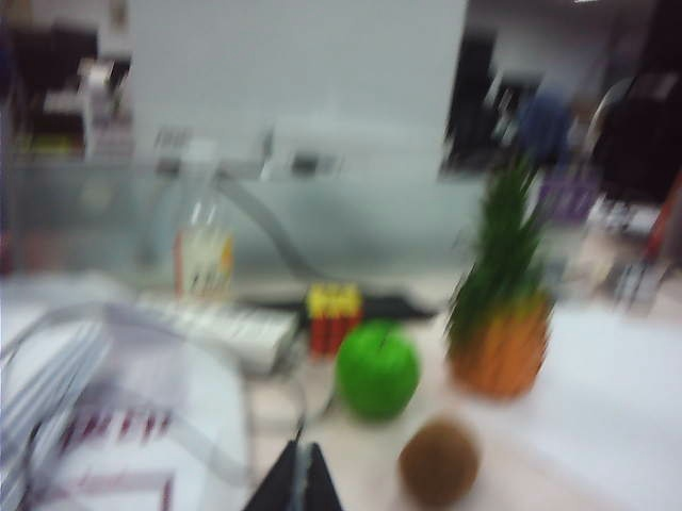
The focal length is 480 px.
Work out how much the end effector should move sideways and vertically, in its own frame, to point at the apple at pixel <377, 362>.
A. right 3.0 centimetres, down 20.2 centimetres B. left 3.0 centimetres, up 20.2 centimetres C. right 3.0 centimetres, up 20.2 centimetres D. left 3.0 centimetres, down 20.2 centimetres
A

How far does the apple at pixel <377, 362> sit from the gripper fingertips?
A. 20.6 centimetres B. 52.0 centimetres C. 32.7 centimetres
C

